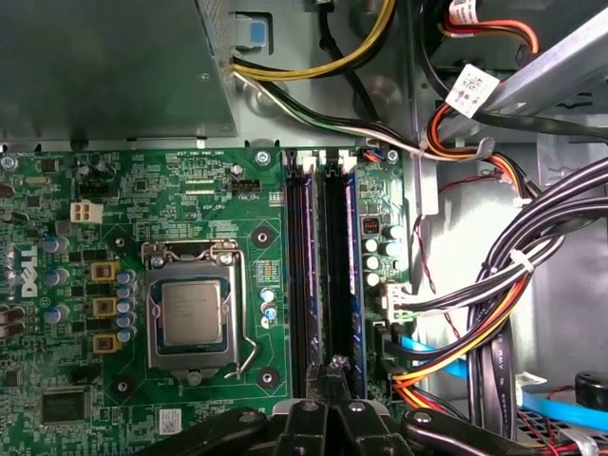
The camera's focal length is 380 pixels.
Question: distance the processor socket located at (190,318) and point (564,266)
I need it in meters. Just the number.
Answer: 0.231

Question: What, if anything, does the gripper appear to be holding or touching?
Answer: It is unclear; the gripper's tips are near the lower ends of the memory modules.

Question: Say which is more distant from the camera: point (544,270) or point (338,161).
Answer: point (544,270)

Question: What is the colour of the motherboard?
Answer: Green

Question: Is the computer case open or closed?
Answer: The computer case is open, with its internal components exposed.

